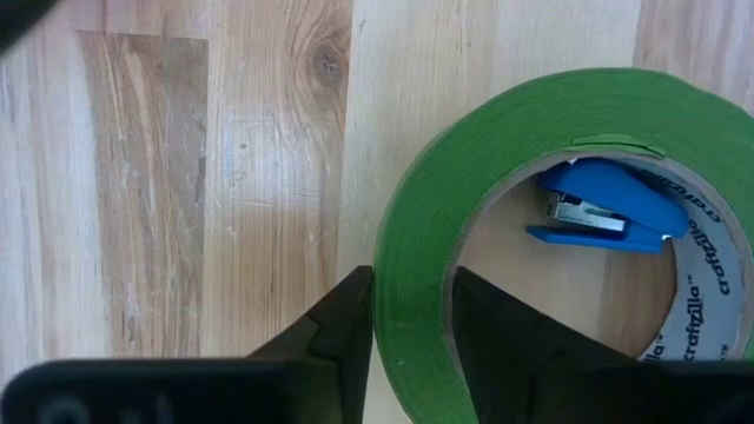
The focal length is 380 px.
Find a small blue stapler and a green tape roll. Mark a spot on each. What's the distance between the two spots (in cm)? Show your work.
Small blue stapler: pixel (603, 200), depth ≈ 10.2 cm
Green tape roll: pixel (632, 111), depth ≈ 9.5 cm
Difference across the image ≈ 2.2 cm
Depth difference = 10.2 - 9.5 = 0.7 cm
Distance = √(difference across the image² + depth difference²) = √(2.2² + 0.7²) = 2.3 cm
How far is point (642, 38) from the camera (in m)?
0.12
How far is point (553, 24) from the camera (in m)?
0.12
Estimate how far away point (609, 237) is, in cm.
10.5
